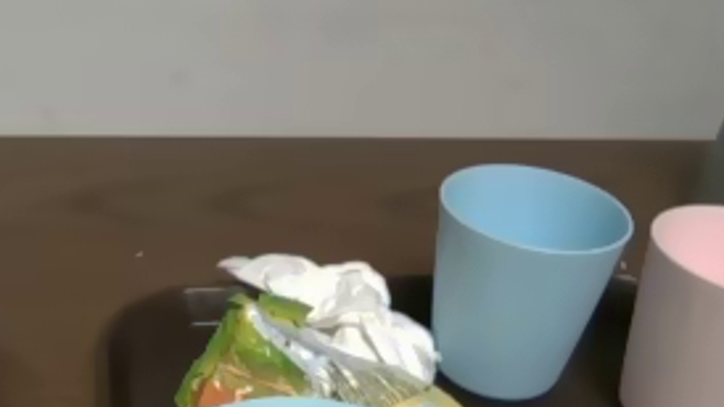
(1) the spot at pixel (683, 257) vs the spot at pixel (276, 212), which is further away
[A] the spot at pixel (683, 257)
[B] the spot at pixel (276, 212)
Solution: B
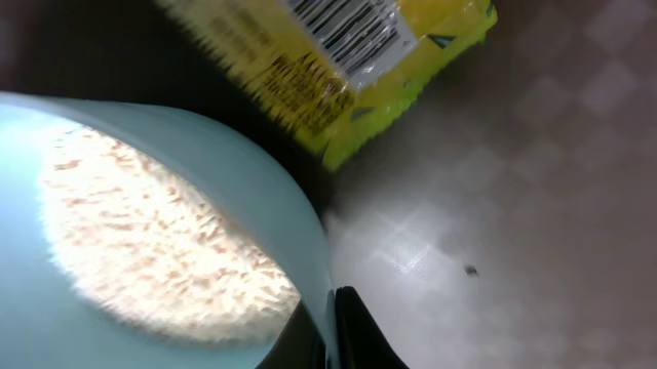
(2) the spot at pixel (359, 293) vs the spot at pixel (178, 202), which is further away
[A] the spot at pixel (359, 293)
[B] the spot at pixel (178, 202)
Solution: A
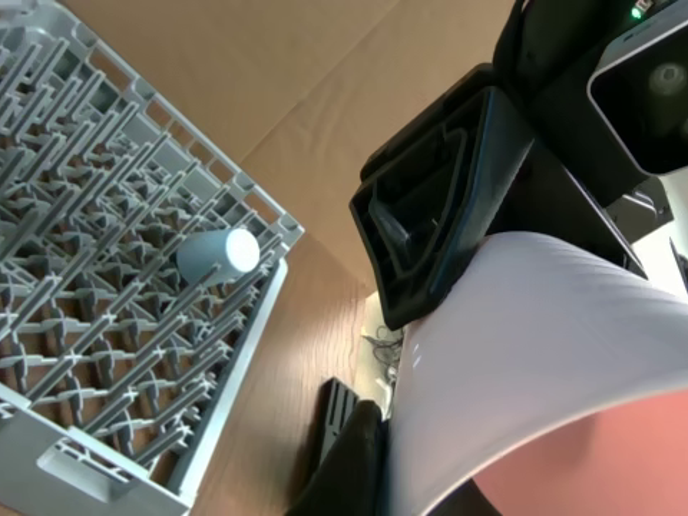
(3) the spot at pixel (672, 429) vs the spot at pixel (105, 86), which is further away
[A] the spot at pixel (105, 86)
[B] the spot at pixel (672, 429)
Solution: A
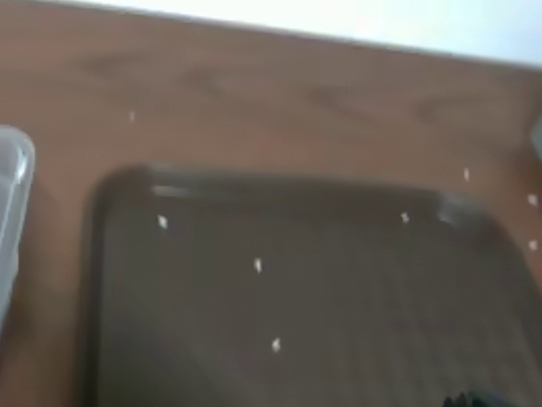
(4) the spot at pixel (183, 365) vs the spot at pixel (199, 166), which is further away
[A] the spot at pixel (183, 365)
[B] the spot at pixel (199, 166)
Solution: B
